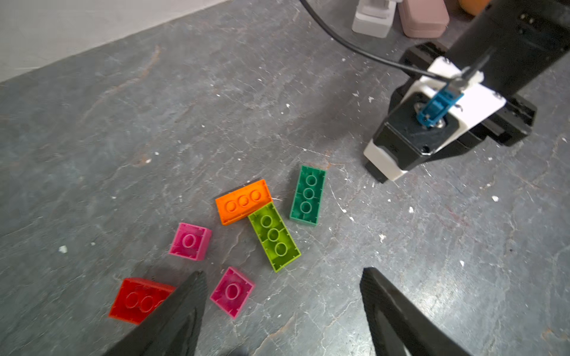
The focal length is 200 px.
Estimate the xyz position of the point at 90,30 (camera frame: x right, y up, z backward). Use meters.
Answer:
(-0.358, 0.242, -0.367)

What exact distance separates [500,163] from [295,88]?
12.00 inches

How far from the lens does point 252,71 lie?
0.340m

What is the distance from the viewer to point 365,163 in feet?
0.896

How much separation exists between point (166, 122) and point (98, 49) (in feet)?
0.736

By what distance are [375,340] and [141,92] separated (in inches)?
16.11

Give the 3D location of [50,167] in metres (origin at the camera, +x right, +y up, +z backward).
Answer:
(-0.325, 0.003, -0.275)

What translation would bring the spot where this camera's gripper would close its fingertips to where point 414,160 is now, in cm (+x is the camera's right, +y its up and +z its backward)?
(7.4, 5.6, -1.8)

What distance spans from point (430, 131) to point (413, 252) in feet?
0.570

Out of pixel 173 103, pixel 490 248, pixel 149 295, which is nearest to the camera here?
pixel 149 295

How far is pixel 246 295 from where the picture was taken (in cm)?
19.5

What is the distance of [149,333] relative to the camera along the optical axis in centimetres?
6.4

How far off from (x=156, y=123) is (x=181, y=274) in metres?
0.208

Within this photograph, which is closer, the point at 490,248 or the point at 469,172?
the point at 490,248

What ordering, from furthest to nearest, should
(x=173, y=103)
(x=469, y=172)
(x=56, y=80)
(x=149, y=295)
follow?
1. (x=56, y=80)
2. (x=173, y=103)
3. (x=469, y=172)
4. (x=149, y=295)

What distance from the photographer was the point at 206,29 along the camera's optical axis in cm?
38.5

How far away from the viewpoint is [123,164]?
27.6cm

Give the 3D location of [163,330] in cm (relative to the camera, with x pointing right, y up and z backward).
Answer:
(-4.2, -5.2, -6.9)

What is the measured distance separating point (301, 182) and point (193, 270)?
0.158m

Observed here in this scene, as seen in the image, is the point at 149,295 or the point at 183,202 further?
the point at 183,202

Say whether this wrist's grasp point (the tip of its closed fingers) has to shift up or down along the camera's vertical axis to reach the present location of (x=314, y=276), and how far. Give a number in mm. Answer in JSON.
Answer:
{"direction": "down", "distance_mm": 60}

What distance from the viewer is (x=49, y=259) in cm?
23.1

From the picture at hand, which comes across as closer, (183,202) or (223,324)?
(223,324)

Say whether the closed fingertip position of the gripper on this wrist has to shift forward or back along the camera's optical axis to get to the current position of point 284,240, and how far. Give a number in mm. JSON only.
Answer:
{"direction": "forward", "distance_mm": 125}

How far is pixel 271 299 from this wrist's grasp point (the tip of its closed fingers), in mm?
144

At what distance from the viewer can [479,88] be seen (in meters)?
0.138

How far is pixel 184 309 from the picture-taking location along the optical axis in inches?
3.24
